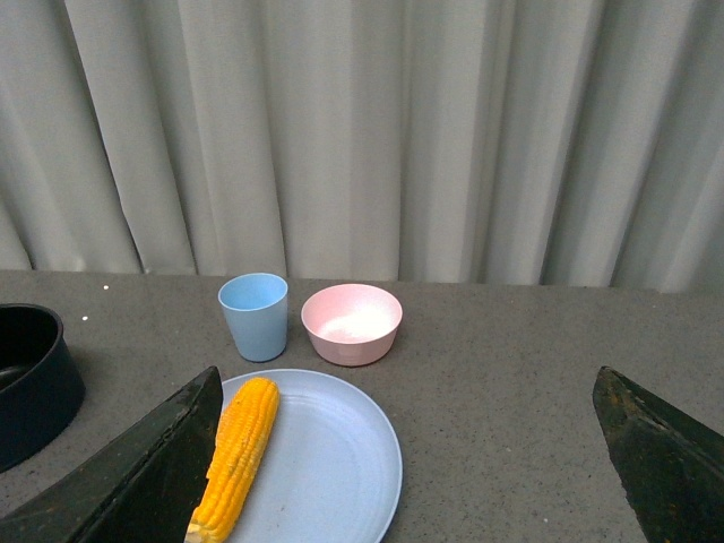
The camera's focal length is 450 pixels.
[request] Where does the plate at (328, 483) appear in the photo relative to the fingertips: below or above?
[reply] The plate at (328, 483) appears below the fingertips in the photo.
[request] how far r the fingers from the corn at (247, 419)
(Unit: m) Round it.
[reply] Something like 0.33m.
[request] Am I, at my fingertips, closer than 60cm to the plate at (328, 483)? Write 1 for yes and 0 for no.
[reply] 1
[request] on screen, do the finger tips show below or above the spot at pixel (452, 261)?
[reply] The finger tips appear below the spot at pixel (452, 261) in the image.
